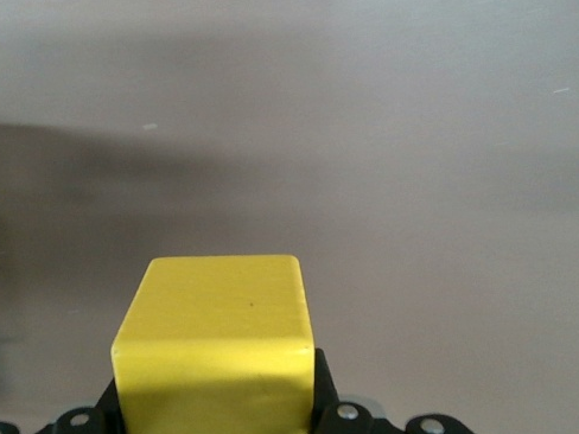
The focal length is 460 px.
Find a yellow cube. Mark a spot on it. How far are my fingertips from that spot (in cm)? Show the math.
Where the fingertips would meet: at (225, 370), depth ≈ 16.4 cm
Yellow cube: at (211, 355), depth ≈ 12.3 cm
Ahead = object depth - fingertip depth = 12.3 - 16.4 = -4.1 cm
Right of the fingertips ≈ -0.1 cm
Down from the fingertips ≈ -1.9 cm
Distance = √(ahead² + right² + down²) = √((-4.1)² + (-0.1)² + (-1.9)²) = 4.5 cm
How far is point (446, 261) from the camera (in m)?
0.44
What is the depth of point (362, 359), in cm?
49.5
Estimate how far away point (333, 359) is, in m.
0.50
